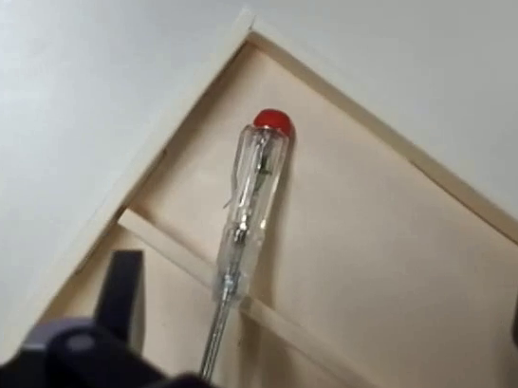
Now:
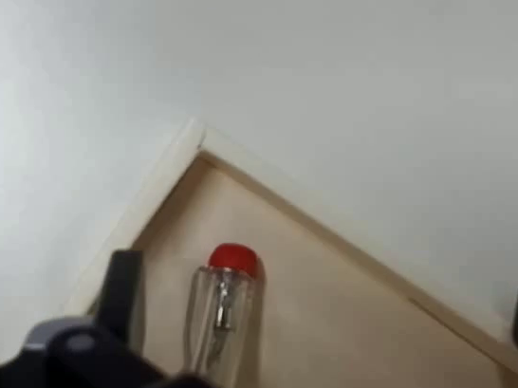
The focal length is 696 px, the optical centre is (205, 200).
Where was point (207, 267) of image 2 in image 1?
[251, 126]
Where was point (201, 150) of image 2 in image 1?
[251, 31]
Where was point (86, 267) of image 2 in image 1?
[157, 125]
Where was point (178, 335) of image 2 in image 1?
[228, 180]
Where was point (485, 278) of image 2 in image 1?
[474, 146]
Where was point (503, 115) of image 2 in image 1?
[496, 13]
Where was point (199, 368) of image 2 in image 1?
[242, 206]
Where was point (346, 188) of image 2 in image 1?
[365, 69]
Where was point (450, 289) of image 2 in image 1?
[444, 154]
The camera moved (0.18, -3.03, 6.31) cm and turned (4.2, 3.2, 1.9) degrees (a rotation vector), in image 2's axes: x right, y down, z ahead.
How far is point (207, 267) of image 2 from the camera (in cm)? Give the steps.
In image 1: (251, 126)
Lens distortion: small
Without the rotation = (251, 126) rotated by (-4.2, -3.2, -1.9) degrees = (210, 177)
Shift in y = 177 - 267 = -90 px
Pixels from centre = 177 - 200 = -23 px
Depth = (focal length * move down - pixels from centre * move ahead) / shift = (696 * (-3.03) - (-23) * 6.31) / (-90) = (-2108.88 - (-145.13)) / (-90) = -1963.75 / (-90) = 21.8 cm
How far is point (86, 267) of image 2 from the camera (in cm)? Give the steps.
In image 1: (157, 125)
Lens distortion: small
Without the rotation = (157, 125) rotated by (-4.2, -3.2, -1.9) degrees = (116, 178)
Shift in y = 178 - 267 = -89 px
Pixels from centre = 178 - 200 = -22 px
Depth = (focal length * move down - pixels from centre * move ahead) / shift = (696 * (-3.03) - (-22) * 6.31) / (-89) = (-2108.88 - (-138.82)) / (-89) = -1970.06 / (-89) = 22.1 cm
